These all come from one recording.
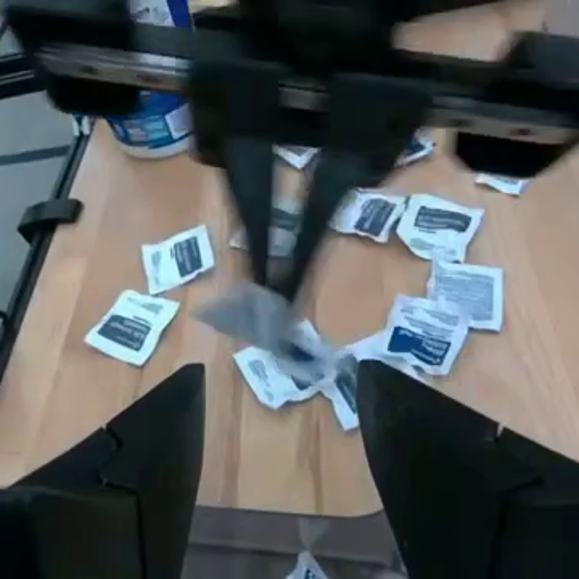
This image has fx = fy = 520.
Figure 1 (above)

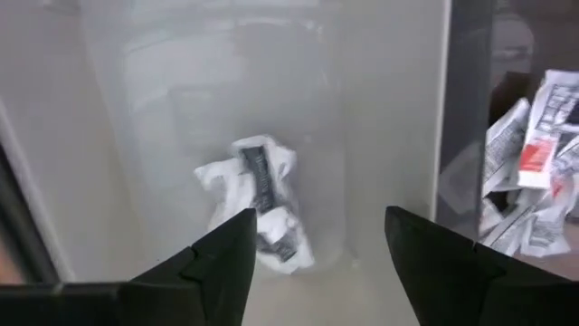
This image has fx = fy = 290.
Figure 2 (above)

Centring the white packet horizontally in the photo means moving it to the left.
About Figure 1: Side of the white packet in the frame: left.
